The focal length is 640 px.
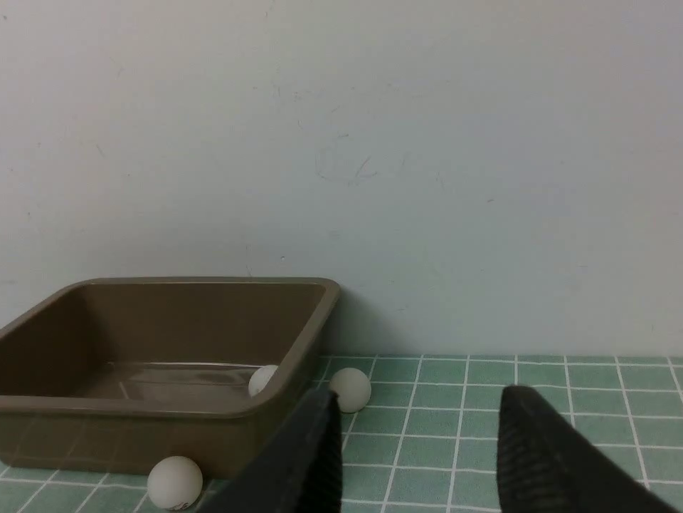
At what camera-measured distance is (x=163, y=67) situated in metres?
0.62

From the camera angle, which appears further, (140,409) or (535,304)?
(535,304)

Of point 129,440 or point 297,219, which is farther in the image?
point 297,219

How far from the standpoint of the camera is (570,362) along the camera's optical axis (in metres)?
0.64

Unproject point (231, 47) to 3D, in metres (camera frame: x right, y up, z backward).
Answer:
(-0.098, 0.188, -0.597)

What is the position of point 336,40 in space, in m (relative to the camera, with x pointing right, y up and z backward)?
(-0.004, 0.189, -0.573)

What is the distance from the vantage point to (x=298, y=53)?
0.59 metres

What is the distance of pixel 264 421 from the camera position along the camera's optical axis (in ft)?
1.65

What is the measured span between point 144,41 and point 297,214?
0.683 ft

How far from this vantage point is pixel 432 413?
58.9 centimetres

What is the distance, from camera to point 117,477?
0.56m

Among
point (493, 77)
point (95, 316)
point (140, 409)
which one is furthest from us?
point (95, 316)

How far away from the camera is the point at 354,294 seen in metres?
0.68

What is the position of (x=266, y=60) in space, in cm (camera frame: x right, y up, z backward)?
(-6.7, 17.6, -59.5)

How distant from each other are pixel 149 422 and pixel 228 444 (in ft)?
0.20

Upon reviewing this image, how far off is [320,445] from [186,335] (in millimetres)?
642

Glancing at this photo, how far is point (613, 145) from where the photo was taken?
0.56 m

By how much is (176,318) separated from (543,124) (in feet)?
1.40

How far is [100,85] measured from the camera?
2.107ft

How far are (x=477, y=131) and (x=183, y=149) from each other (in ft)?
0.94

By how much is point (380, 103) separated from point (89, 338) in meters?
0.41

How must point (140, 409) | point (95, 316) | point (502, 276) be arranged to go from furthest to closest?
point (95, 316) → point (502, 276) → point (140, 409)

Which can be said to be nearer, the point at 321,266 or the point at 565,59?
the point at 565,59
